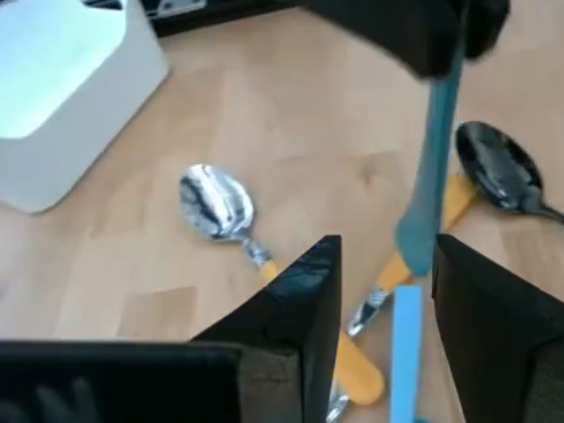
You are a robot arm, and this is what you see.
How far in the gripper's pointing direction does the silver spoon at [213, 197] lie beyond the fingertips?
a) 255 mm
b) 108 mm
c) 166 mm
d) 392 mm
c) 166 mm
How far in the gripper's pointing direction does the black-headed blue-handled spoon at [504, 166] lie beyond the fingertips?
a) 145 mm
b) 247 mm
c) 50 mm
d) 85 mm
a) 145 mm
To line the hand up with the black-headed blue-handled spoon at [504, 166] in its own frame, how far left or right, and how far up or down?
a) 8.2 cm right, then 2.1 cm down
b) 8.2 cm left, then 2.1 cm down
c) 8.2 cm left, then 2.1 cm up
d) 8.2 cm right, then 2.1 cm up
a) 8.2 cm right, then 2.1 cm down
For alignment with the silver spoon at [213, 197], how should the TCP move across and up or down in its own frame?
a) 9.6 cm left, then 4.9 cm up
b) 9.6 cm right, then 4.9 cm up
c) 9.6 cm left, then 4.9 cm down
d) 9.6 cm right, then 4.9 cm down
c) 9.6 cm left, then 4.9 cm down
